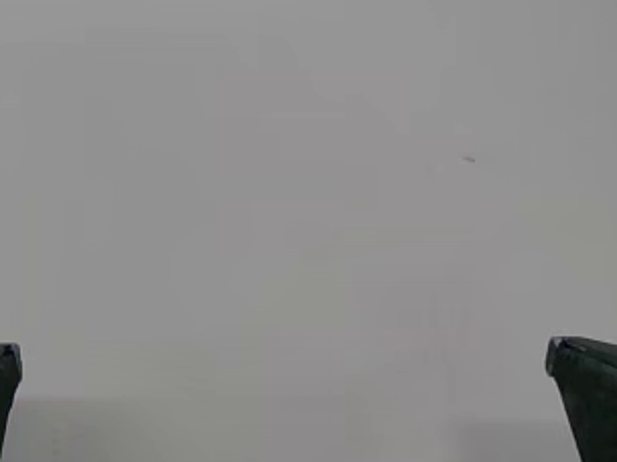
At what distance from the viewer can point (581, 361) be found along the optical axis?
0.099 m

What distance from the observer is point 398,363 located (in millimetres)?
139

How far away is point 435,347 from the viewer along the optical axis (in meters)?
0.143

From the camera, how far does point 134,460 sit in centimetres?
11.4

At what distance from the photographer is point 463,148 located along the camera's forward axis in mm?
186
